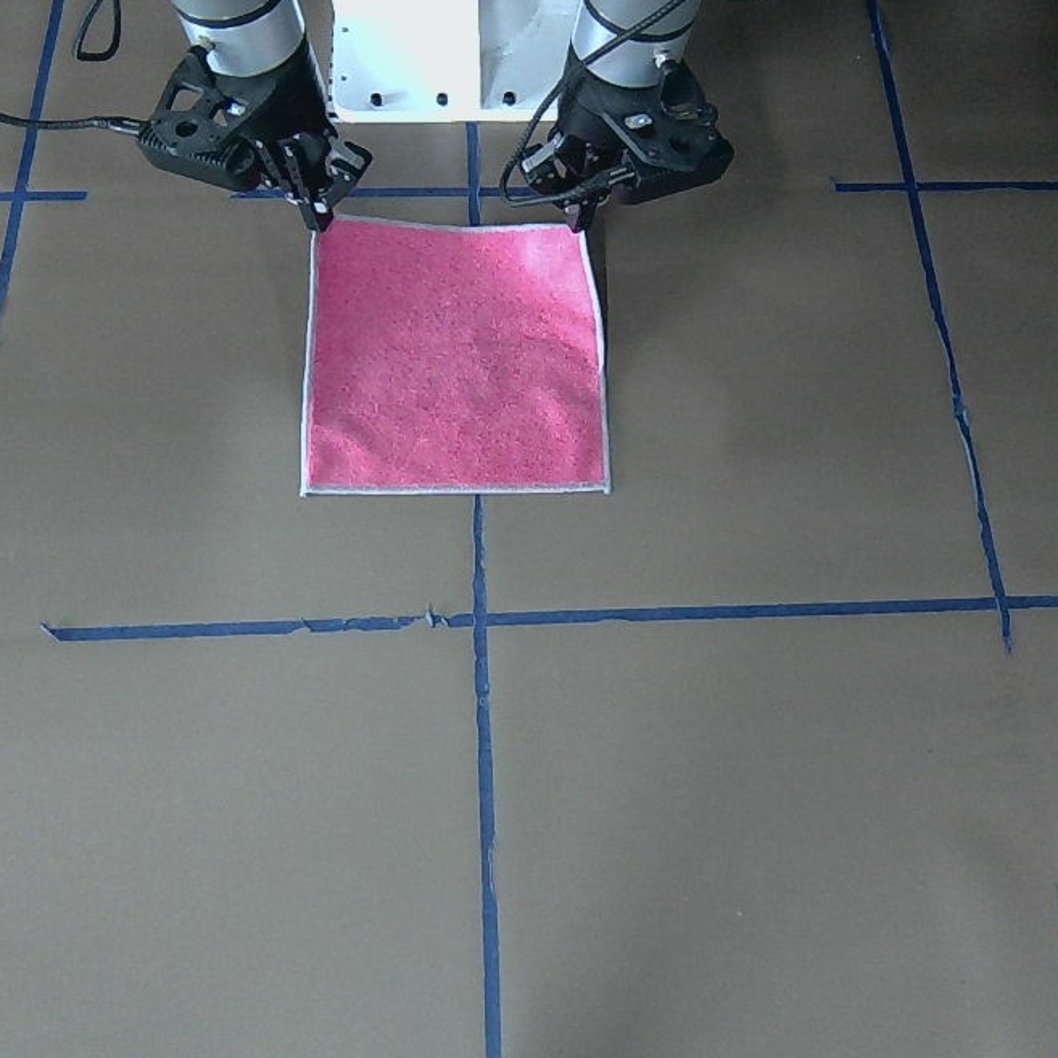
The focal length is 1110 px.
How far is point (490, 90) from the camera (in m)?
1.010
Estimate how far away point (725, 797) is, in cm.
78.5
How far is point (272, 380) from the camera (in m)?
0.912
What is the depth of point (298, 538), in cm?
85.2
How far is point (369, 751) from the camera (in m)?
0.788
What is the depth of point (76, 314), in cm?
92.4
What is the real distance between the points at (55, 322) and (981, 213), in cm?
81.5
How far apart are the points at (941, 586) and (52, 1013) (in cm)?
69.0
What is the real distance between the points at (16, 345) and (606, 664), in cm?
54.8
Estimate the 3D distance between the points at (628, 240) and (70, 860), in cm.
65.4
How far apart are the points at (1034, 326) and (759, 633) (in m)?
0.383
